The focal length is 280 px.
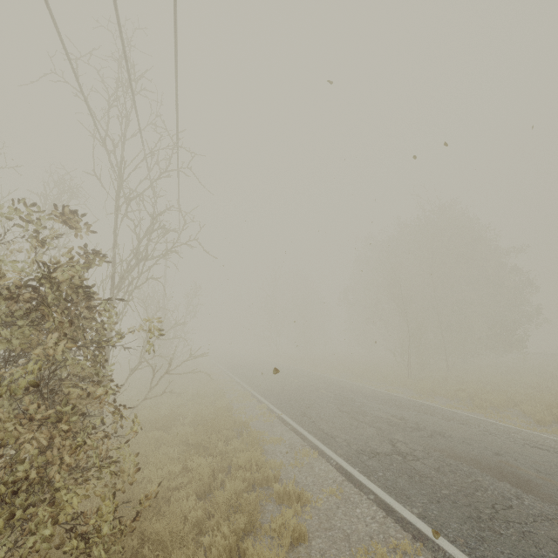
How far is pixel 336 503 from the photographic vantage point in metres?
5.97

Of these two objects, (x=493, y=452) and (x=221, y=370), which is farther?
(x=221, y=370)

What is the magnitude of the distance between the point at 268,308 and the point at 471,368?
2767 cm

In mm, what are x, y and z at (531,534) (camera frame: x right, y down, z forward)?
(4188, 4246, 4629)

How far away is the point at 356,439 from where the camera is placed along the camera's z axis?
8898mm

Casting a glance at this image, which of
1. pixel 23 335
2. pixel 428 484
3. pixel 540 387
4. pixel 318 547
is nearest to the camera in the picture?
pixel 23 335

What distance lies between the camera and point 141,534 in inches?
196

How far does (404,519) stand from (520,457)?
15.0 ft

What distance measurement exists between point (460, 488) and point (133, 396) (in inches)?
643

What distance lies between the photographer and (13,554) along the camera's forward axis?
321cm

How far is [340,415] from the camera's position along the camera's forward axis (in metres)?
11.4

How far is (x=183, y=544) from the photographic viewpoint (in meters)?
4.88

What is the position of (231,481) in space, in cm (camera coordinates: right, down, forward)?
(-107, 456, 628)

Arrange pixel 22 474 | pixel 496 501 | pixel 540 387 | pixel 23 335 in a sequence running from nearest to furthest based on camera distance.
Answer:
pixel 22 474 < pixel 23 335 < pixel 496 501 < pixel 540 387

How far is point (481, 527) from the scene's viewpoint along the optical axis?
4.87m

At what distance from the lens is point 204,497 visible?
6352mm

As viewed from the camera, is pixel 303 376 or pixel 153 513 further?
pixel 303 376

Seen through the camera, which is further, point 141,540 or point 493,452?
point 493,452

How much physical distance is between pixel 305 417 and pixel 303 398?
307cm

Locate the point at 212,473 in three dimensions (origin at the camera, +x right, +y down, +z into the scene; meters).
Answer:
(-1.68, 4.92, 7.05)
